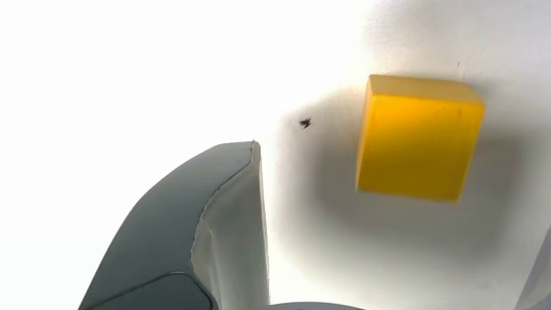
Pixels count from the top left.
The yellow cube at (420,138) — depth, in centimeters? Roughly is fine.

15 centimeters

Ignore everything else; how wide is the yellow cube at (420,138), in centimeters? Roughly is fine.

4 centimeters

